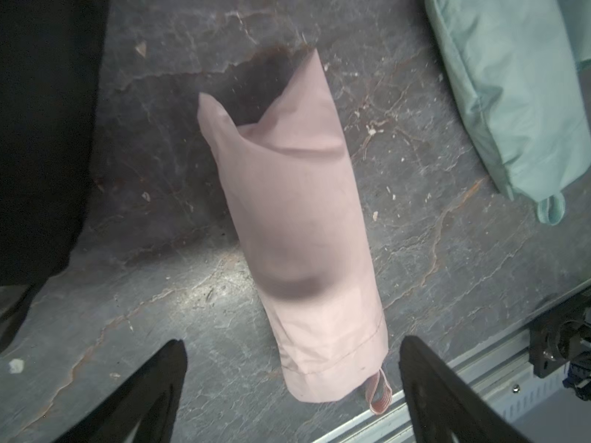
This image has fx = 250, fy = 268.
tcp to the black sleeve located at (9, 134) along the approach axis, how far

Roughly 2.7 cm ahead of the tips.

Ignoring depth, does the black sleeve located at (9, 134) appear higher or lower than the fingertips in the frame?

In the frame, the black sleeve located at (9, 134) appears higher than the fingertips.

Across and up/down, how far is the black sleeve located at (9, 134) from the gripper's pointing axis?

To center the black sleeve located at (9, 134) on the tool axis, the gripper moves 9.9 cm left and 7.3 cm up.

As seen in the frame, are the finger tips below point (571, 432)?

No.

